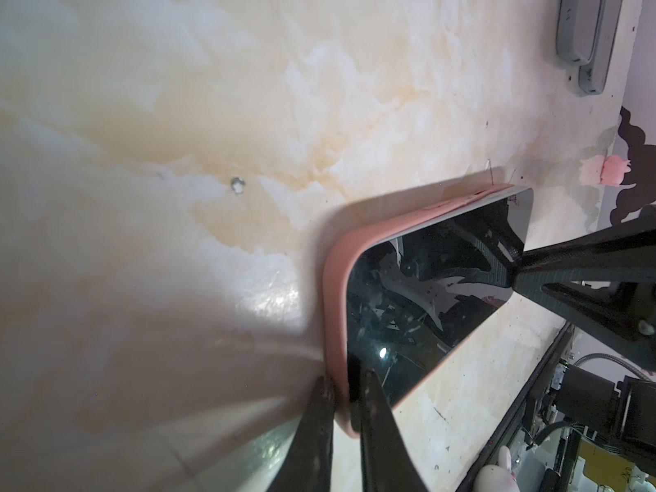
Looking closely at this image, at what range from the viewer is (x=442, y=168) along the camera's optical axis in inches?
4.77

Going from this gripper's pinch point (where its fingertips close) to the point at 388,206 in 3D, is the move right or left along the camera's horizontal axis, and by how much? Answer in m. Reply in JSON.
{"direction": "right", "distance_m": 0.018}

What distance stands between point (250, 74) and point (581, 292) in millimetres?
210

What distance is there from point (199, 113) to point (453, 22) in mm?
110

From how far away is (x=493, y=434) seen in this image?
264 mm

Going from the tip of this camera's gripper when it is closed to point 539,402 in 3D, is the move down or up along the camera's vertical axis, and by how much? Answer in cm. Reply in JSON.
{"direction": "down", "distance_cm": 12.9}

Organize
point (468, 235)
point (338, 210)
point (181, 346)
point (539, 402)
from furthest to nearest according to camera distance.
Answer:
point (539, 402)
point (468, 235)
point (338, 210)
point (181, 346)

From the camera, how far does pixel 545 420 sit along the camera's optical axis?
0.340 meters

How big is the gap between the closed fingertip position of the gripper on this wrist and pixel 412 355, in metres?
0.036

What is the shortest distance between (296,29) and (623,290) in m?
0.213

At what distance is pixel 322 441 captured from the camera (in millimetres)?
67

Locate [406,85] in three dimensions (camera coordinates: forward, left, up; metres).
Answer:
(0.096, -0.029, 0.055)

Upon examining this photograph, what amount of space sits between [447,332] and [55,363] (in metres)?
0.135

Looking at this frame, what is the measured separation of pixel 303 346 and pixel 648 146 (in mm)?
732

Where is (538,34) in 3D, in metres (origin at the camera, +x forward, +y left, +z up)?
(0.163, -0.136, 0.127)

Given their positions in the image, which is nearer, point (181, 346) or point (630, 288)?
point (181, 346)

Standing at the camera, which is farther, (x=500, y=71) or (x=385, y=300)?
(x=500, y=71)

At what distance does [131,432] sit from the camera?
65 millimetres

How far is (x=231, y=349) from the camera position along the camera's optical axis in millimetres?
75

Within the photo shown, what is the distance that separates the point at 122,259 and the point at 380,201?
0.076 m

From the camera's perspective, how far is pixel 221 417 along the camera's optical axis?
0.077 meters

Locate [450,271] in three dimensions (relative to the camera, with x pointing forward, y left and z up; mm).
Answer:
(123, -56, -11)

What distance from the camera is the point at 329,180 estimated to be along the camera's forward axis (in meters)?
0.084

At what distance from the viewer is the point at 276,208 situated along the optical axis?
0.075m

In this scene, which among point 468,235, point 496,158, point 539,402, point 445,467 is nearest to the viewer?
point 468,235

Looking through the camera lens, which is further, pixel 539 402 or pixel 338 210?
pixel 539 402

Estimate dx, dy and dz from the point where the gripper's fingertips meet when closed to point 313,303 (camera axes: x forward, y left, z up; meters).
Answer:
(-0.006, 0.010, 0.030)
